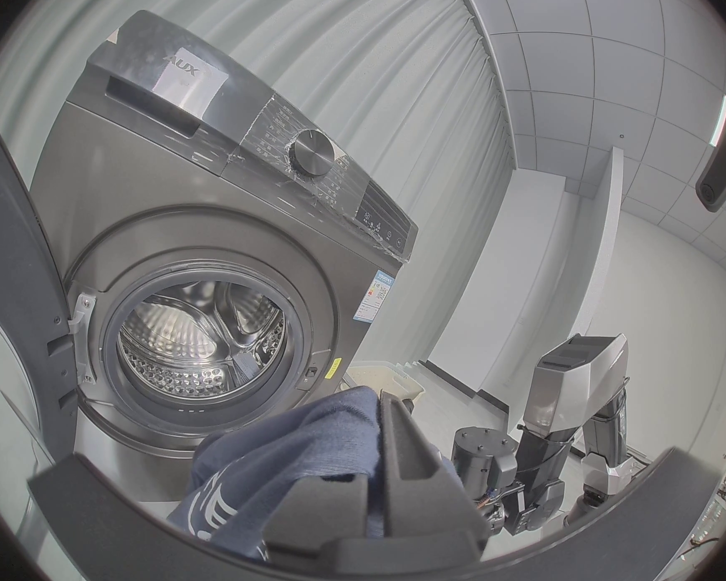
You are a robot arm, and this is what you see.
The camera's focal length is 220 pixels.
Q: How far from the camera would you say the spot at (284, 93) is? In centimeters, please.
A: About 57.4 cm.
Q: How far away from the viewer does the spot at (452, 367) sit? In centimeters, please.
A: About 234.3 cm.
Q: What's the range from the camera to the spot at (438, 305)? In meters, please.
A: About 2.077 m.
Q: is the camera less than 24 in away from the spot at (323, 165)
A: Yes.
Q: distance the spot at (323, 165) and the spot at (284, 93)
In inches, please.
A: About 26.3 in.
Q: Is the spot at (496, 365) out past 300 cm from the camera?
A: No.
